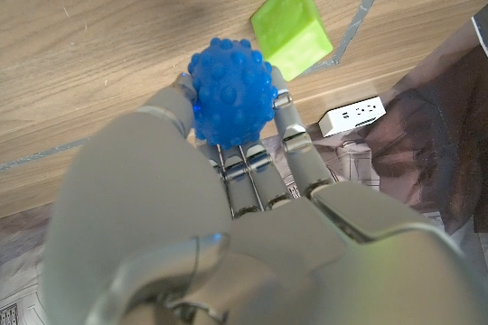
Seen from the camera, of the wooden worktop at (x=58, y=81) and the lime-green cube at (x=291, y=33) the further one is the wooden worktop.
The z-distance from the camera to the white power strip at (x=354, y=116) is 511 mm.
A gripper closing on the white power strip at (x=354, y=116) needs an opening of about 59 mm.
